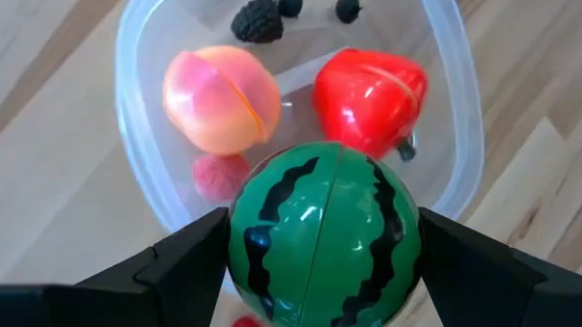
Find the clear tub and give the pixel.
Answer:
[132, 119]

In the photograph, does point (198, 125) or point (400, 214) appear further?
point (198, 125)

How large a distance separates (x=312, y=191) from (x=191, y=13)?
0.146 m

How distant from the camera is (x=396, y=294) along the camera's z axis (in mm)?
82

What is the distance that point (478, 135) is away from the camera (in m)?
0.231

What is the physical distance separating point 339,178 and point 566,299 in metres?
0.050

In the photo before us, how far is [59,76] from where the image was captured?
164 mm

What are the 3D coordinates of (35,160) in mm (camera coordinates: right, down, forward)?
(-133, -1, 165)

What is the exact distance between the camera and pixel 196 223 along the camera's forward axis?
0.299 ft

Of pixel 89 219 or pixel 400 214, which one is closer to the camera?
pixel 400 214

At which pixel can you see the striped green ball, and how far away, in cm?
(319, 239), 7.8 cm

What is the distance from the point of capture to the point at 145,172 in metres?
0.177

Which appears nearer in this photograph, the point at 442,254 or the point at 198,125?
the point at 442,254

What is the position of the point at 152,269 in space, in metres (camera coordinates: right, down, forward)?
(-0.028, 0.022, 0.064)

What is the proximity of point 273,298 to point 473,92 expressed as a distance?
0.715ft

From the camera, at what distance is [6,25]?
6.18 inches

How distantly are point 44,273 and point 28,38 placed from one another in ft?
0.404

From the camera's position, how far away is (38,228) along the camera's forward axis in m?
0.168

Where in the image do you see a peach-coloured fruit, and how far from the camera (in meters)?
[220,100], 0.136 meters

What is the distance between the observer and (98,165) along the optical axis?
0.564 ft
